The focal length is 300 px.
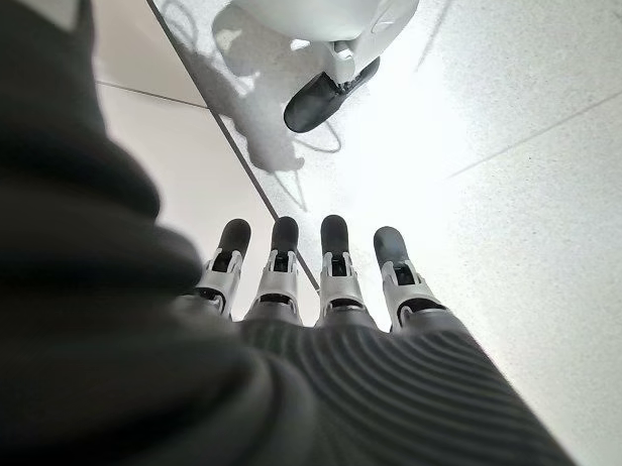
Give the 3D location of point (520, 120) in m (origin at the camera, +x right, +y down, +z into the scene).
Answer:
(0.335, -0.182, 0.513)

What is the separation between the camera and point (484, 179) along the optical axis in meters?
0.54

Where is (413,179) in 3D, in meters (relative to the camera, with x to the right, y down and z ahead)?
(0.176, -0.094, 0.538)

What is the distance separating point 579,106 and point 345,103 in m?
0.36

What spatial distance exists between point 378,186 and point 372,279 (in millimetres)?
179

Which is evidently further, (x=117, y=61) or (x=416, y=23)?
(x=416, y=23)

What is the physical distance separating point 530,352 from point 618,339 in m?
0.15

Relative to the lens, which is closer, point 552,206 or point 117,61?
point 117,61

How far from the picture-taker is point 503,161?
0.53m

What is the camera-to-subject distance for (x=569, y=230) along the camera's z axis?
21.58 inches

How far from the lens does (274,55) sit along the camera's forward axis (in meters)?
0.51

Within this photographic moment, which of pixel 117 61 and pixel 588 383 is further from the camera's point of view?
pixel 588 383

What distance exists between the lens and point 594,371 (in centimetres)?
59.5

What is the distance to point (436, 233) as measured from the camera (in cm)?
55.9

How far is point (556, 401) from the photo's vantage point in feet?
2.01

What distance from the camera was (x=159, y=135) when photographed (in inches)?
11.66

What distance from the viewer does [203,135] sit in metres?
0.40

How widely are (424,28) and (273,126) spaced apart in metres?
0.28

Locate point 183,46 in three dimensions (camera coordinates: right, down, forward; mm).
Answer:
(-220, -322, 506)

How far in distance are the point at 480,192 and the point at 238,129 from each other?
0.43m

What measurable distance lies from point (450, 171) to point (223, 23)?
0.46 meters
